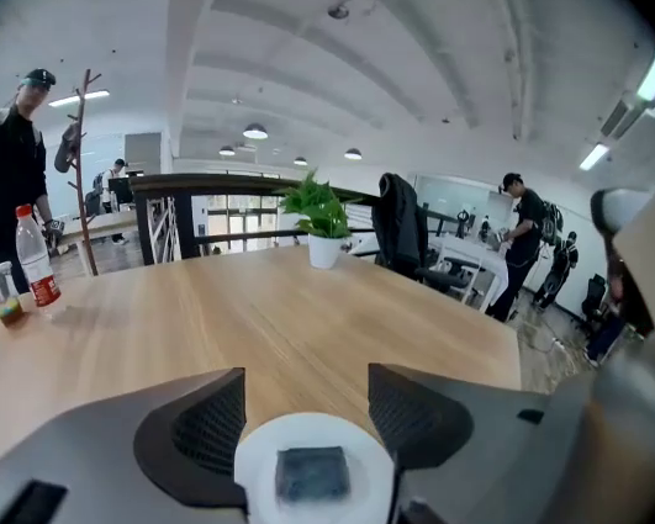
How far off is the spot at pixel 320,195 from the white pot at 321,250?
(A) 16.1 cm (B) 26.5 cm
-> A
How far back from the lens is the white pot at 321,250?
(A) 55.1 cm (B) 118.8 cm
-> A
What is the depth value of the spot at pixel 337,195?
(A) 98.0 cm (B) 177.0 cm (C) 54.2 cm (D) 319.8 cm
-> A
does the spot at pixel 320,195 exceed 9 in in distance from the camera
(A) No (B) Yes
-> B
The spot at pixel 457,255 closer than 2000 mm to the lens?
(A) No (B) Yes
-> B
